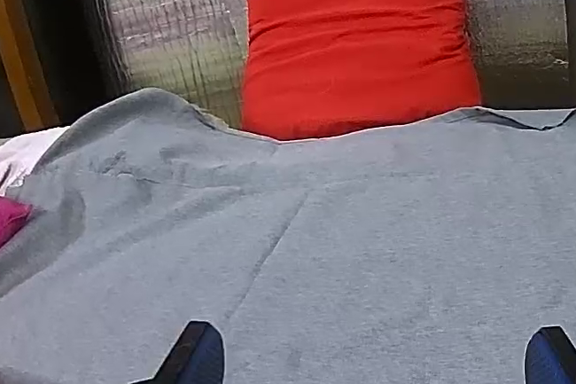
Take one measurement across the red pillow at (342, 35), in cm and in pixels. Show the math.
Physical span ≈ 39.5 cm
Opposite edges: (248, 53), (468, 12)
Apparent span = √((468 − 248)² + (53 − 12)²) = 224 px
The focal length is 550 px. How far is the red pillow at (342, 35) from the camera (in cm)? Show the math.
Distance from the camera = focal length × physical span ÷ apparent span = 550 × 39.5 ÷ 224 = 97.0 cm
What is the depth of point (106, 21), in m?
1.082
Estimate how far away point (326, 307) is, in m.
0.425
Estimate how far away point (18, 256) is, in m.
0.573
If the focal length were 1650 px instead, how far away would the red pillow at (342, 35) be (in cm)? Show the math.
Distance from the camera = focal length × physical span ÷ apparent span = 1650 × 39.5 ÷ 224 = 291.0 cm
